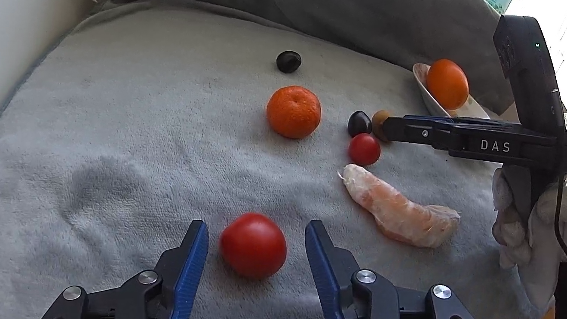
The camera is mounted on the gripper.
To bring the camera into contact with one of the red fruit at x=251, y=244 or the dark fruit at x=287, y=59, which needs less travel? the red fruit
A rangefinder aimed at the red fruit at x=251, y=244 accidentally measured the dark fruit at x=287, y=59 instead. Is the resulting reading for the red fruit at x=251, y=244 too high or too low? too high
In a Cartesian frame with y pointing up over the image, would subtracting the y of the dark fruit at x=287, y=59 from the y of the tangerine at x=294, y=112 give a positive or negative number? negative
